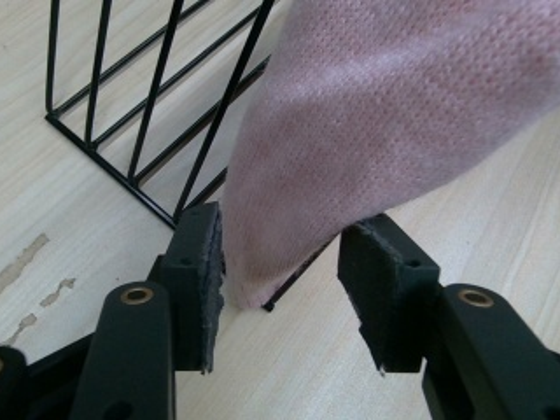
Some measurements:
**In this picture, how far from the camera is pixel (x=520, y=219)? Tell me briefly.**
It's roughly 23.9 centimeters from the lens.

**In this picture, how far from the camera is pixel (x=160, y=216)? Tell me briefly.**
It's roughly 19.6 centimeters from the lens.

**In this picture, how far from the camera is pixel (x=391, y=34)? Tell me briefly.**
It's roughly 8.5 centimeters from the lens.

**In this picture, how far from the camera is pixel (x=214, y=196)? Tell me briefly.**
It's roughly 21.0 centimeters from the lens.

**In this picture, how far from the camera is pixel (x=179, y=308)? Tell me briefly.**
It's roughly 7.4 centimeters from the lens.

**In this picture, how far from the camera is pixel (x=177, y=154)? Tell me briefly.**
It's roughly 21.3 centimeters from the lens.

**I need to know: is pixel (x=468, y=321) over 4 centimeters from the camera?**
yes

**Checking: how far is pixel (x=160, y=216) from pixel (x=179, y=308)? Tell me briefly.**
Just about 13.0 centimeters.

